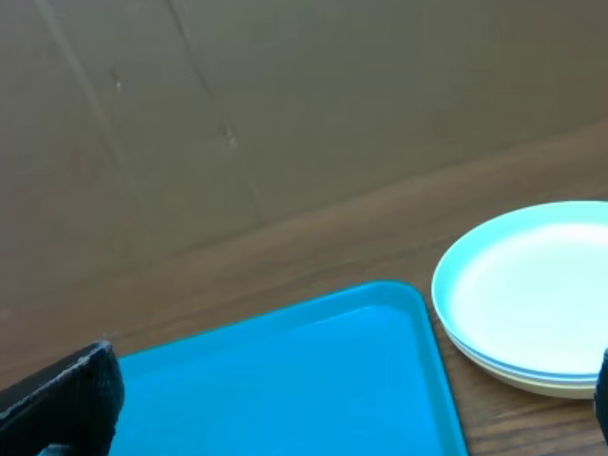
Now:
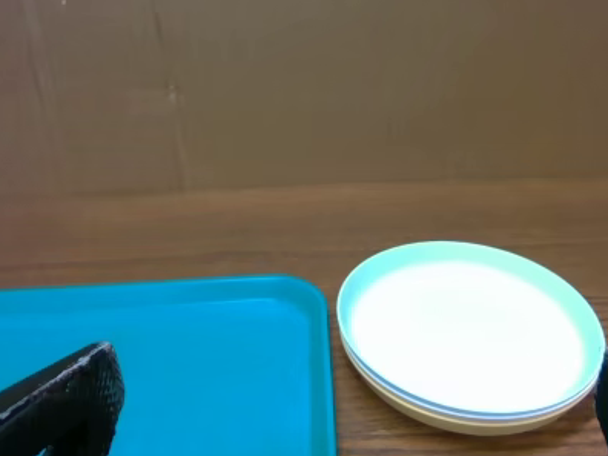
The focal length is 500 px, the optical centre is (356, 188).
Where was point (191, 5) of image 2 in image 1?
[226, 52]
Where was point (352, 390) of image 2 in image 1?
[469, 378]
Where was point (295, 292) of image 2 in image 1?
[390, 294]
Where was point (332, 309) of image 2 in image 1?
[429, 303]
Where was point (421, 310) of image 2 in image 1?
[520, 283]
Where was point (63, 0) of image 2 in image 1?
[118, 83]
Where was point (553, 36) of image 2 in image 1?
out of view
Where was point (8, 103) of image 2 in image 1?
[97, 187]
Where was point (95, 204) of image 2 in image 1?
[193, 258]
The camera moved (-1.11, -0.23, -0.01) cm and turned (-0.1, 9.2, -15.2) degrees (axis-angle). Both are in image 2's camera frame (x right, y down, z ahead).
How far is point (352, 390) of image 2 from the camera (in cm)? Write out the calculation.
Match in image 1: (469, 378)
Lens distortion: small
Corrected for the turn = (469, 378) rotated by (0.1, -9.2, 15.2) degrees = (335, 386)
Shift in x = 335 - 352 = -17 px
Pixels from centre = 335 - 356 = -21 px
Depth = (focal length * move right - pixels from centre * move ahead) / shift = (500 * (-1.11) - (-21) * (-0.01)) / (-17) = (-555 - 0.21) / (-17) = -555.21 / (-17) = 32.7 cm
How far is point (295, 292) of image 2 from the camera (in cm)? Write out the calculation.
Match in image 1: (390, 294)
Lens distortion: small
Corrected for the turn = (390, 294) rotated by (0.1, -9.2, 15.2) degrees = (281, 288)
Shift in x = 281 - 295 = -14 px
Pixels from centre = 281 - 356 = -75 px
Depth = (focal length * move right - pixels from centre * move ahead) / shift = (500 * (-1.11) - (-75) * (-0.01)) / (-14) = (-555 - 0.75) / (-14) = -555.75 / (-14) = 39.7 cm
